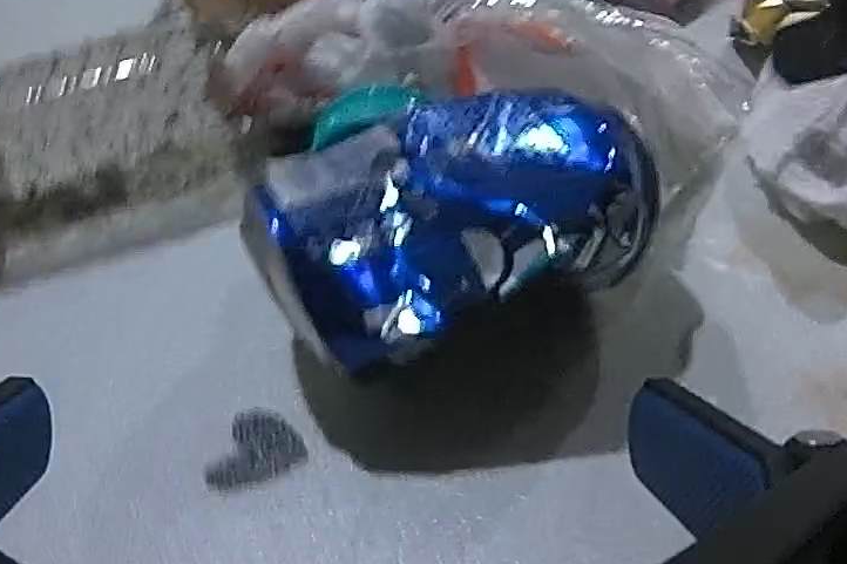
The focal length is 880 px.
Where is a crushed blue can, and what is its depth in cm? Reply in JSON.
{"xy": [422, 218], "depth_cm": 21.7}
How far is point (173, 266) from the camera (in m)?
0.310
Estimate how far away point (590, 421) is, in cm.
21.8
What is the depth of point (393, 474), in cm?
21.7
